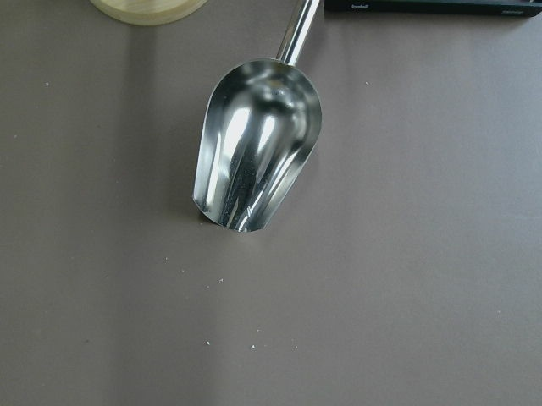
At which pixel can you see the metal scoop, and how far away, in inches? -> <255, 152>, 13 in
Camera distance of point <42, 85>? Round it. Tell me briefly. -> In camera coordinates, point <42, 85> has a depth of 15 in.
